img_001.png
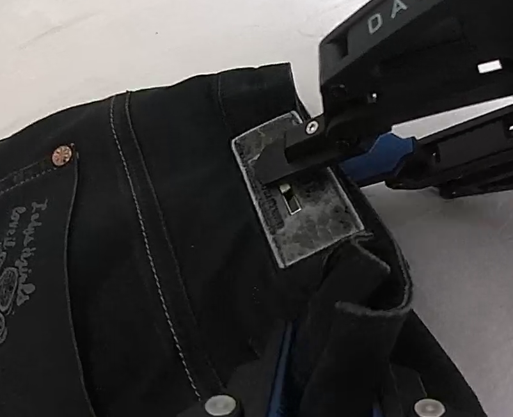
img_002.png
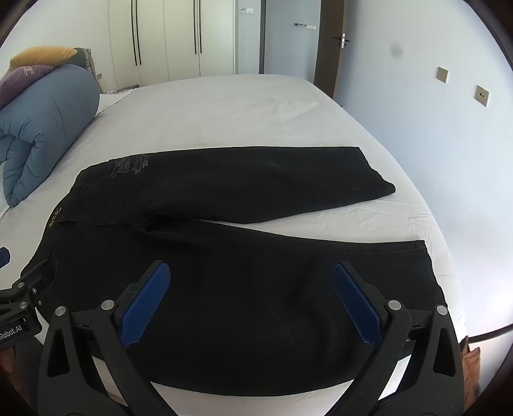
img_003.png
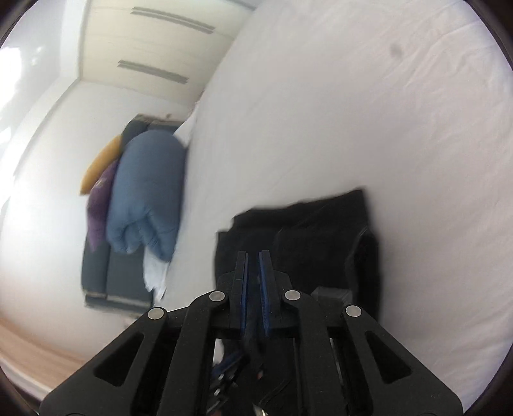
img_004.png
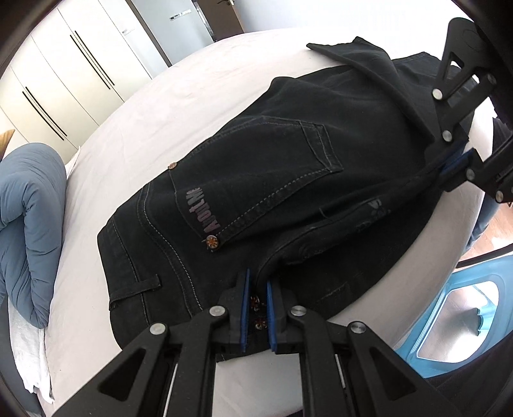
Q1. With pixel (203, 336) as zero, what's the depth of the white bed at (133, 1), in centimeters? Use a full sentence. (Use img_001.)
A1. Seen from the camera, the white bed at (133, 1) lies further off than pixel (203, 336) by about 28.6 cm.

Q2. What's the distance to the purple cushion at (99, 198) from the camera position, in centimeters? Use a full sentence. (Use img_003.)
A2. The purple cushion at (99, 198) is at a depth of 90.1 cm.

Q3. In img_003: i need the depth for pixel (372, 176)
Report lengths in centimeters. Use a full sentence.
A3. From where the picture was taken, pixel (372, 176) is about 15.7 cm away.

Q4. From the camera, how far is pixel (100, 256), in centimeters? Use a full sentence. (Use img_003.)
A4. Pixel (100, 256) lies at roughly 140.9 cm from the camera.

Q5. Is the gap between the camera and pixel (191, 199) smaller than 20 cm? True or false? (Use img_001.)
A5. True

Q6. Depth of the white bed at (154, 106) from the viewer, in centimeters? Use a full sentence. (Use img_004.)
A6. The z-distance from the camera to the white bed at (154, 106) is 45.6 cm.

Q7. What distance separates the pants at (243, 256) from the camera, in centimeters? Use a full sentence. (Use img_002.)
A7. The pants at (243, 256) has a depth from the camera of 27.5 cm.

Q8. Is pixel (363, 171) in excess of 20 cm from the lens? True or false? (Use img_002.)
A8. True

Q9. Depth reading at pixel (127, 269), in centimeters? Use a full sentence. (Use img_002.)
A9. Looking through the camera, pixel (127, 269) is about 25.1 cm away.

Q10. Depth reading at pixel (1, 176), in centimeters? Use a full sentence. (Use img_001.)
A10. Pixel (1, 176) appears at a camera distance of 19.0 cm.

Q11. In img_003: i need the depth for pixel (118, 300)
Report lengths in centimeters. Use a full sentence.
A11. Pixel (118, 300) is at a depth of 145.5 cm.

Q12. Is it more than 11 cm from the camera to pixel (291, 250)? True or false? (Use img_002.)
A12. True

